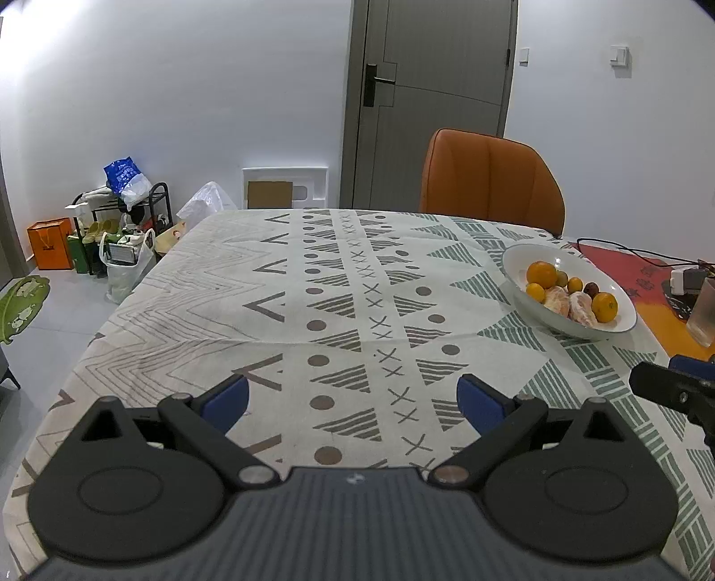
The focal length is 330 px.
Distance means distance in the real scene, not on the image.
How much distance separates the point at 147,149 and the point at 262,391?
1888 millimetres

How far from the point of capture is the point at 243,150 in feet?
5.148

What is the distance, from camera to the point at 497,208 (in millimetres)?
867

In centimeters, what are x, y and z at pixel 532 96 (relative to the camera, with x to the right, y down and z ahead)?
(88.6, -101.1, 126.4)

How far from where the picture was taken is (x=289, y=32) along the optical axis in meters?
1.237

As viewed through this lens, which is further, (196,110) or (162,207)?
(162,207)

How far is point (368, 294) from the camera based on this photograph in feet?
1.179

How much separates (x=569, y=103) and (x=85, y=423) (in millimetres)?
1617

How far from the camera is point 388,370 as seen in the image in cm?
28.1

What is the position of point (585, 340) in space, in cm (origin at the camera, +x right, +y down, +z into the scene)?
(27.7, 5.0, 32.8)

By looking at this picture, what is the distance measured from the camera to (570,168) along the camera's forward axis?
3.613 feet

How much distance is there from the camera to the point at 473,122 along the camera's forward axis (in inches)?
61.14

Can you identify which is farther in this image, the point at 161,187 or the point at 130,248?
the point at 161,187

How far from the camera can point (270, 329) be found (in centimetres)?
31.0

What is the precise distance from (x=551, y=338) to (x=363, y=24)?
1687 mm

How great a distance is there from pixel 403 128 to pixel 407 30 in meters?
0.558

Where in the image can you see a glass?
[706, 313]

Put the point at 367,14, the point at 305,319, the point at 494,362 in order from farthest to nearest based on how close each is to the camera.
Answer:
the point at 367,14, the point at 305,319, the point at 494,362
